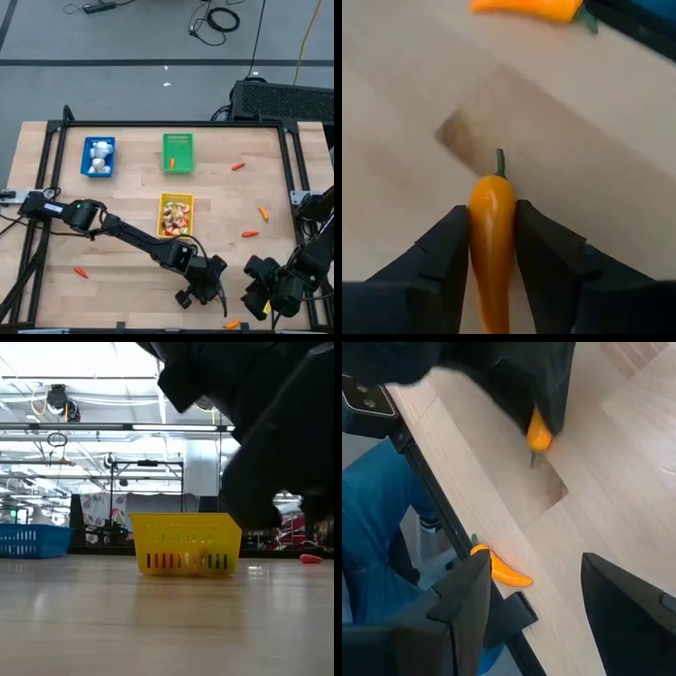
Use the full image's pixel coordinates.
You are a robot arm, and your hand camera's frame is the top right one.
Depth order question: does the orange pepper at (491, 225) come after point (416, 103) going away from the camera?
nope
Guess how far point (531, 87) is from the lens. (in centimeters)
12.5 cm
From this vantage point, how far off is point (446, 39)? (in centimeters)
13.3 cm
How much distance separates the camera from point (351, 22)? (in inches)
5.4 in
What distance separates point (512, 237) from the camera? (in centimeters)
9.8 cm
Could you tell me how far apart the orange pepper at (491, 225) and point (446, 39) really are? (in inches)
3.5 in
